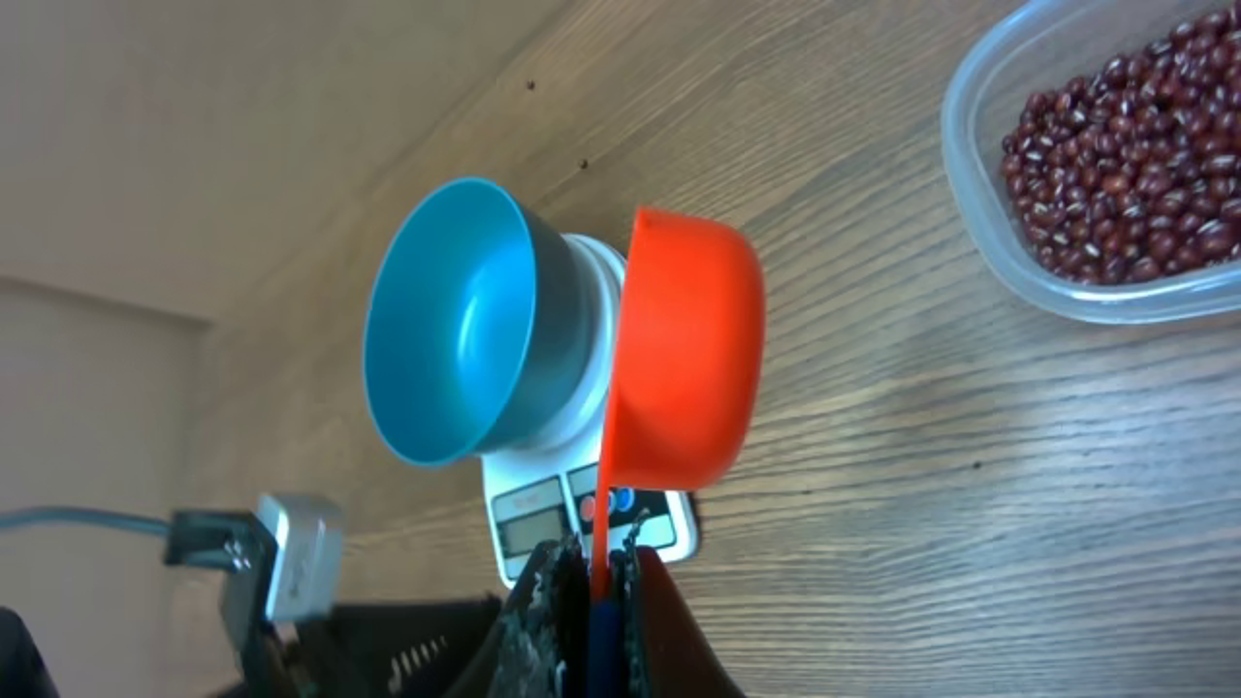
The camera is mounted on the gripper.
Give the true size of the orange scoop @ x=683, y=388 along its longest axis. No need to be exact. 0.05 meters.
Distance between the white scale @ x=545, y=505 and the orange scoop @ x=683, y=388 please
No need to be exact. 0.30 meters.
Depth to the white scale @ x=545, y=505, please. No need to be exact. 0.39 meters.
